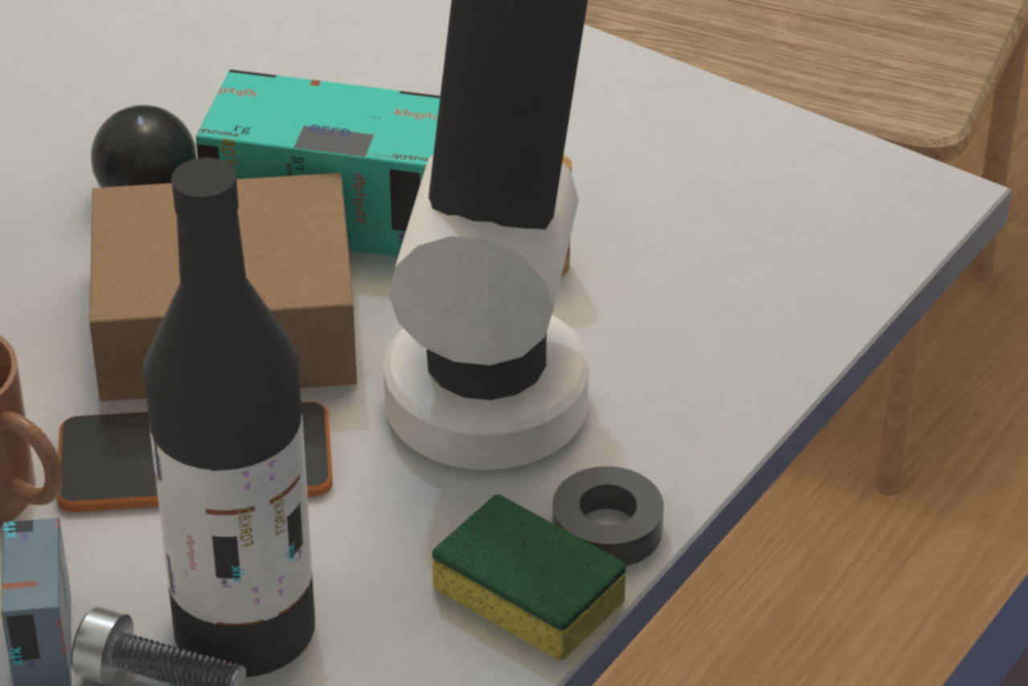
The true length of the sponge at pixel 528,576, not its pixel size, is 0.3 feet.
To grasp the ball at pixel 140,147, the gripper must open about 0.2 feet.
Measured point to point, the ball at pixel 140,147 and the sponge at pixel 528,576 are 1.4 feet apart.
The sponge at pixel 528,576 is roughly 0.2 feet across.
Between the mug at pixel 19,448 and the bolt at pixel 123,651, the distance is 0.5 feet.
